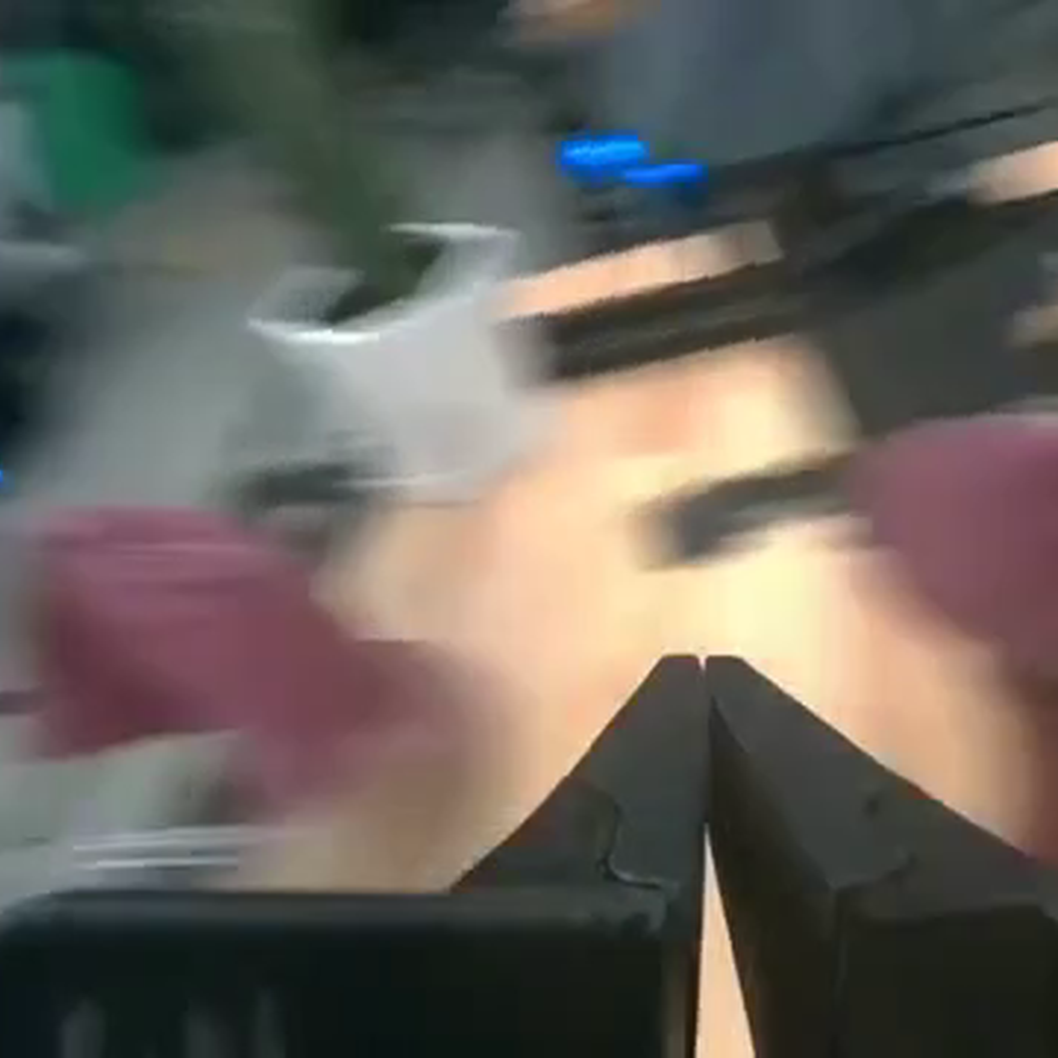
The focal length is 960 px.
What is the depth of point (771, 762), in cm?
7.8
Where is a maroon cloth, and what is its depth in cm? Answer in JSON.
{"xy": [192, 642], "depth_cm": 35.6}
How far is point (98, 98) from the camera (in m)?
4.412
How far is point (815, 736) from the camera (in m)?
0.084
